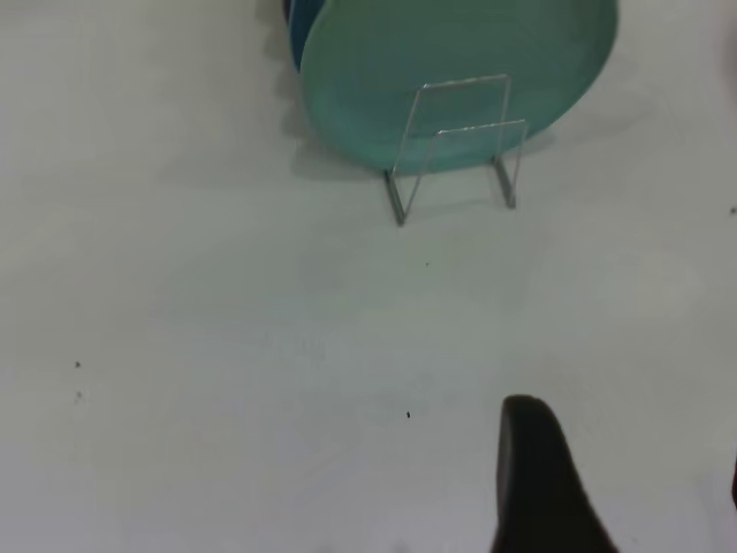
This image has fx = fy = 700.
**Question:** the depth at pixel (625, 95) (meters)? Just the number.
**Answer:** 0.534

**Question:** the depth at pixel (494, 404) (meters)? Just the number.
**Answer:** 0.428

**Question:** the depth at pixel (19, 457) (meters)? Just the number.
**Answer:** 0.417

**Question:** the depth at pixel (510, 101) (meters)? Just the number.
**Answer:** 0.435

